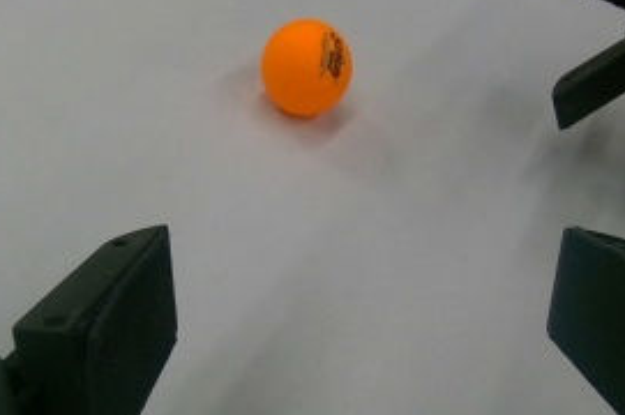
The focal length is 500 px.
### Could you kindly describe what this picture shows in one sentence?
An orange ball with dark printing on it rests on a pale grey surface, with dark gripper parts visible at the edges of the picture.

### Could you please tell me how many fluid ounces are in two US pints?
32 US fluid ounces

### Please work out how wide the ball seen at (307, 68) is. Answer in a sentence.
It measures about 38 mm.

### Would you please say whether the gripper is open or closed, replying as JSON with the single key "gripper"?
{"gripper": "open"}

### Work out how far the ball seen at (307, 68) is from the camera's viewpoint. Answer in a sentence.
It's 203 mm away.

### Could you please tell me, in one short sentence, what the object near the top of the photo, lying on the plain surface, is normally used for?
It is normally used for playing table tennis.

